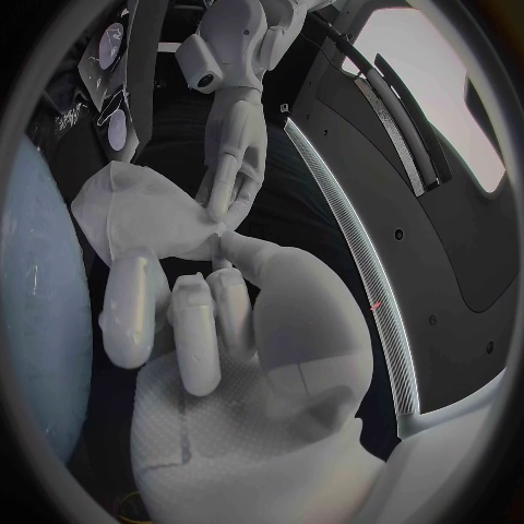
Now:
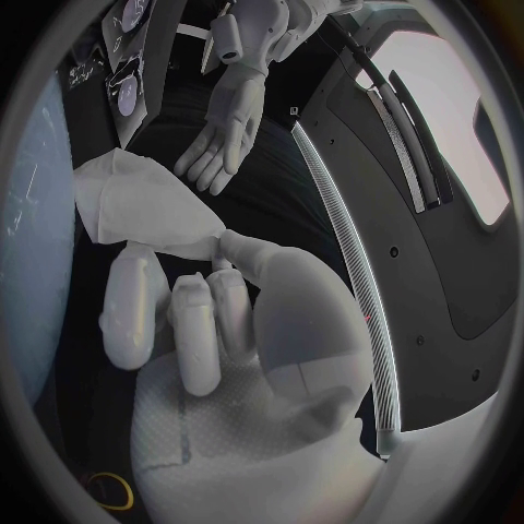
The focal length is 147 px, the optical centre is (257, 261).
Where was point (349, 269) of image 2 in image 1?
[355, 256]
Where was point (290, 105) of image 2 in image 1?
[280, 102]
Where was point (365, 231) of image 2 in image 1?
[367, 217]
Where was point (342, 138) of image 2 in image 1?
[335, 127]
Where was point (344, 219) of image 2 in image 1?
[345, 209]
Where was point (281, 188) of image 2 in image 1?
[279, 188]
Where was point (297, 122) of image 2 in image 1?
[289, 118]
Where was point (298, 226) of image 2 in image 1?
[300, 223]
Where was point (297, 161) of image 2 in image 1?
[293, 157]
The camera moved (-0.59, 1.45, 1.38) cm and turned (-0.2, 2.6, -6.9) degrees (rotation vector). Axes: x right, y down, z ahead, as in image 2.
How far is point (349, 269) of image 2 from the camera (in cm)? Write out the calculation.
In image 1: (355, 256)
Lens distortion: too large to triangulate
Depth: about 124.2 cm
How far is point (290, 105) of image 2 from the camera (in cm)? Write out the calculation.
In image 1: (280, 102)
Lens distortion: too large to triangulate
Depth: about 189.4 cm
